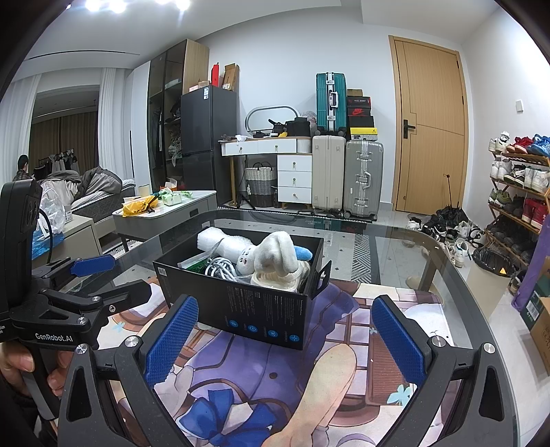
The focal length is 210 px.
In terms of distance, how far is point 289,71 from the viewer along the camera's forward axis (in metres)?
1.898

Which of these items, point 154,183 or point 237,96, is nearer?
point 237,96

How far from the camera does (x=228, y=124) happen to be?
86.46 inches

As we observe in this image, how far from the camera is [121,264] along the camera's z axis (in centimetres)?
36.0

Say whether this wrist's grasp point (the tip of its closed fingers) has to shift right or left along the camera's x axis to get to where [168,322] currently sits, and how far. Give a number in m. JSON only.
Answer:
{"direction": "left", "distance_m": 0.049}

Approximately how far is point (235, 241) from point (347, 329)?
0.589 feet

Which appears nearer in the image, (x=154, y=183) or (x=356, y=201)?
(x=356, y=201)

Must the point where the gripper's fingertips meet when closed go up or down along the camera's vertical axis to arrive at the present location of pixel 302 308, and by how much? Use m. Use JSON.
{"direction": "down", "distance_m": 0.021}

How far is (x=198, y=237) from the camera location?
0.276m

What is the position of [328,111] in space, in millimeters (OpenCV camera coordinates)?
(392, -1159, 1649)

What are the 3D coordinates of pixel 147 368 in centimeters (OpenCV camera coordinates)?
(-4.6, 4.3, 4.9)

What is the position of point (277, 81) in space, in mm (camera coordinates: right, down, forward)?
(-89, -1850, 1991)

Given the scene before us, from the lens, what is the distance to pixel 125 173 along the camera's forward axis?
2.673 m

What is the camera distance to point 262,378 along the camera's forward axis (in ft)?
0.531

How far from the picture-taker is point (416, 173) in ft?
6.417

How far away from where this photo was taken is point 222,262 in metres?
0.257

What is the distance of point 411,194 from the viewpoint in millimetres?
2072

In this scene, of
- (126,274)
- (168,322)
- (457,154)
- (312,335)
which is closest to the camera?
(168,322)

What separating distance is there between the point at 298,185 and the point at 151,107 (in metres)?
2.518

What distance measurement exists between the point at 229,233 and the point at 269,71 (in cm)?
261.3

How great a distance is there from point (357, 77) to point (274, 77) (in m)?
0.968

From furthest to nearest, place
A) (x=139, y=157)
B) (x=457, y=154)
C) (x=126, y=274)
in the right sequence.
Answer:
(x=139, y=157)
(x=457, y=154)
(x=126, y=274)

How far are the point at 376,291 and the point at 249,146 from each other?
2.049 metres

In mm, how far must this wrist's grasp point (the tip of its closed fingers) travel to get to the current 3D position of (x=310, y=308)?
81

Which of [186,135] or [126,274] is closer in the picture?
[126,274]

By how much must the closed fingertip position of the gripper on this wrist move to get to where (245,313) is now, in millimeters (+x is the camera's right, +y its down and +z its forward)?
(-38, 34, 58)

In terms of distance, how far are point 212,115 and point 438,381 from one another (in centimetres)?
250.6
